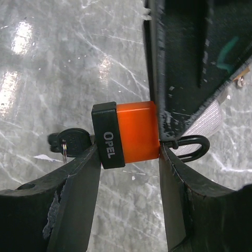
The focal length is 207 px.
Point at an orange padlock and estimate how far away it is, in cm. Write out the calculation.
Position in the image: (135, 132)
Edge pixels: (135, 102), (143, 160)
Size in pixels = sqrt((143 - 135)**2 + (160 - 102)**2) = 59 px
Real size ~ 4.0 cm
Depth = focal length * real size / size in pixels = 207 * 4.0 / 59 = 14.0 cm
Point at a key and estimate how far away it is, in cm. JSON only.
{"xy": [72, 142], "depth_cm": 14.3}
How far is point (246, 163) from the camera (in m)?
0.427
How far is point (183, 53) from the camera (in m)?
0.104
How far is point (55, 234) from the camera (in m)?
0.069
